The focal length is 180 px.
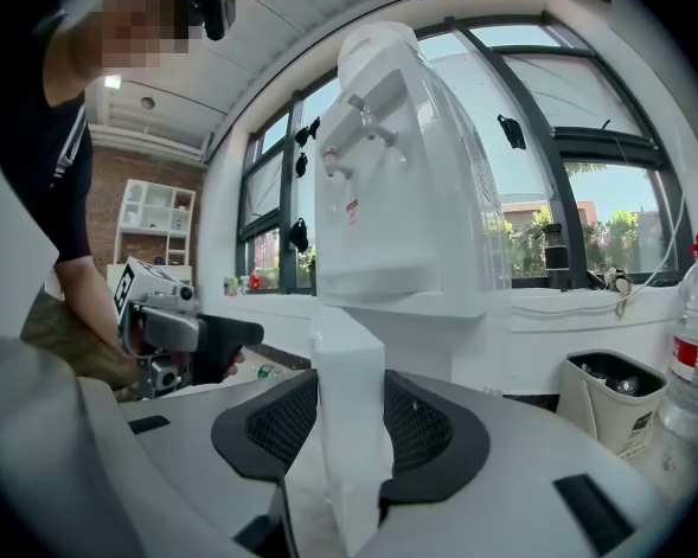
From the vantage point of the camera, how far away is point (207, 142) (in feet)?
6.584

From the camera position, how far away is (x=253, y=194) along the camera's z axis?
1.798 meters

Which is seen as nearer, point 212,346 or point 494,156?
point 212,346

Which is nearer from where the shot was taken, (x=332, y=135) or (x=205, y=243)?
(x=332, y=135)

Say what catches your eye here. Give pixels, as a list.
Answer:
- water bottle (695, 339)

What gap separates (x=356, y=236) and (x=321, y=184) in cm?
16.8

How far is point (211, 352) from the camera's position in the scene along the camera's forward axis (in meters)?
0.183

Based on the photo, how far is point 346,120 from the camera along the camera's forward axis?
27.3cm

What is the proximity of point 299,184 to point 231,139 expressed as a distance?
1551mm

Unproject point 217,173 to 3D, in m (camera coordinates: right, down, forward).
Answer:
(-1.738, -1.416, 1.889)

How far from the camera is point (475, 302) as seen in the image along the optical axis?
0.447ft

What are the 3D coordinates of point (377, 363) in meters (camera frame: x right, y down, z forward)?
(0.016, 0.048, 0.095)

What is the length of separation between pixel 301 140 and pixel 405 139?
5.307 feet

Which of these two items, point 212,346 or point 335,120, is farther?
point 335,120

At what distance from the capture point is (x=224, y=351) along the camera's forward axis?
0.605 ft

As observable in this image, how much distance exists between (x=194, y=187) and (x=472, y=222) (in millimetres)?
3637

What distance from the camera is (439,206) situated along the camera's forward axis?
15.7 cm

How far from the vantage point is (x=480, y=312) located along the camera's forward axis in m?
0.142
